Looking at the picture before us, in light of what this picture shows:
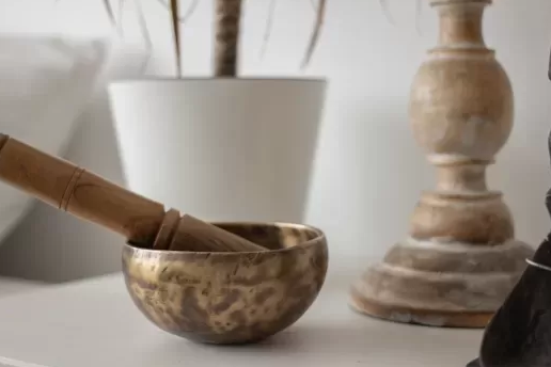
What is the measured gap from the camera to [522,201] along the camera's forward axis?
33.4 inches

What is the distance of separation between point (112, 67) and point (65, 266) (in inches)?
11.7

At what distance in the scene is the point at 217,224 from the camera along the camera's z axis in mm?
632

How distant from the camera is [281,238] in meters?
0.64

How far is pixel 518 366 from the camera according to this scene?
0.44m

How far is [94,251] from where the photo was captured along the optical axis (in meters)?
1.17

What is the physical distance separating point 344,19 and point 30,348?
538 millimetres

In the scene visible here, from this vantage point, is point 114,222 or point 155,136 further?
point 155,136

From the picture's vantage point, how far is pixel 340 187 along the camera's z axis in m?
0.96

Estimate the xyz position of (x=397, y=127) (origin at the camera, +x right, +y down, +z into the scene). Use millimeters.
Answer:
(134, -61, 910)

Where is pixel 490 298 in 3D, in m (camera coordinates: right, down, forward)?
(0.15, 0.08, 0.60)

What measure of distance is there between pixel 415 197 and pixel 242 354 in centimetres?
42

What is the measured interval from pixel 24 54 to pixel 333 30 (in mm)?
388

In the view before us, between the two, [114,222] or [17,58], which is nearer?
[114,222]

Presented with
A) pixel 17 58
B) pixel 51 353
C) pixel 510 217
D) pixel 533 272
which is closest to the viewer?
pixel 533 272

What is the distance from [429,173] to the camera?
2.95ft

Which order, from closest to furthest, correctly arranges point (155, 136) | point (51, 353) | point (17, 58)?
point (51, 353) → point (155, 136) → point (17, 58)

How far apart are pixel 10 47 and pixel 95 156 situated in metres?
0.19

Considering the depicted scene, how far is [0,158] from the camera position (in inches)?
20.6

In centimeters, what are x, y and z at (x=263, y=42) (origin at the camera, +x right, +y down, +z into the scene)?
(-1, -17, 100)

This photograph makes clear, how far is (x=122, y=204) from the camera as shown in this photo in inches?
21.9

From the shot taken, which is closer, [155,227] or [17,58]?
[155,227]

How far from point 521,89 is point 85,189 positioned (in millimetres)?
479
